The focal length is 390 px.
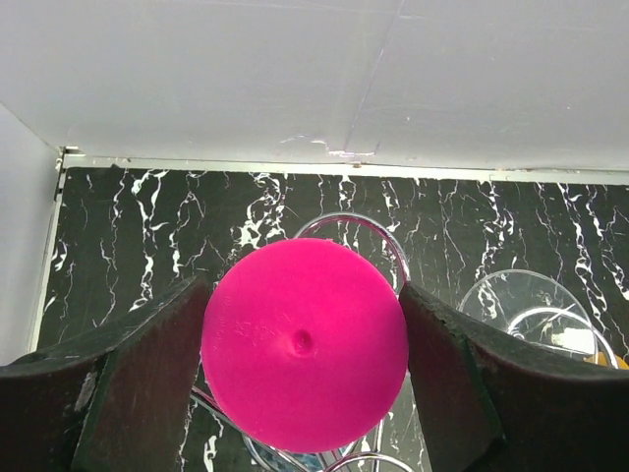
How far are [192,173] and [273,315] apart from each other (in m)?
0.428

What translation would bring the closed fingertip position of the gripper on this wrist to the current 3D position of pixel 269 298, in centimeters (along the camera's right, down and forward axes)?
(-1.2, 0.3, -0.8)

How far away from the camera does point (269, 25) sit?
0.342 meters

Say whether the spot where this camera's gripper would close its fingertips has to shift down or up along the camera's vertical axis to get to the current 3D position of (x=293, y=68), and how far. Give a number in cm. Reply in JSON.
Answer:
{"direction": "up", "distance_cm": 19.3}

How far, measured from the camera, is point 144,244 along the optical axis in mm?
490

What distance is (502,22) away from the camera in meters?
0.345

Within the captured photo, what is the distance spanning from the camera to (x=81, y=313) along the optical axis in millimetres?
459

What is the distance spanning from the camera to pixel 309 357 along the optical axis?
5.33 inches

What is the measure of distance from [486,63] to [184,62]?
0.307 m

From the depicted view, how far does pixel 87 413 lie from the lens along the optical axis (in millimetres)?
68

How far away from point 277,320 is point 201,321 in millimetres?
28

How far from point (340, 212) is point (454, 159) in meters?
0.192

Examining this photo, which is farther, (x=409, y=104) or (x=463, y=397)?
(x=409, y=104)

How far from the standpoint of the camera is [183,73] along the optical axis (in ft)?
1.285

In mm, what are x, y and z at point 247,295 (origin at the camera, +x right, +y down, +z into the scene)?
(-22, 21, 142)

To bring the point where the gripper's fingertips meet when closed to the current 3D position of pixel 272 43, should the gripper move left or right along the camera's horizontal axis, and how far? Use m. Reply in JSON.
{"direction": "left", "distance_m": 0.031}

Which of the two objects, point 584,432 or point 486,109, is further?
point 486,109

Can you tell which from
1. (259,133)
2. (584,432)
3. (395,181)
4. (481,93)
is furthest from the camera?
(395,181)

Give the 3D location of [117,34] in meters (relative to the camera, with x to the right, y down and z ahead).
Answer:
(-0.172, -0.184, 0.344)

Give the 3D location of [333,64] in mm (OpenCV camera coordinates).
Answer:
(27, -177, 390)

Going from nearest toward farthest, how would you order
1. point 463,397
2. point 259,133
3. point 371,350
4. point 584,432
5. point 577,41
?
point 584,432 < point 463,397 < point 371,350 < point 577,41 < point 259,133

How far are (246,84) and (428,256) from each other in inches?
12.62

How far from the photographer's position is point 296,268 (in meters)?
0.145

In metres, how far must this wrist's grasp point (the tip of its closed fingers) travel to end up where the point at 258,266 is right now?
0.019

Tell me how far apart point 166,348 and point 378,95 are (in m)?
0.400

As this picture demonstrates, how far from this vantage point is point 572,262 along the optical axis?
0.546 metres

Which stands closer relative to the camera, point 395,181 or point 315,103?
point 315,103
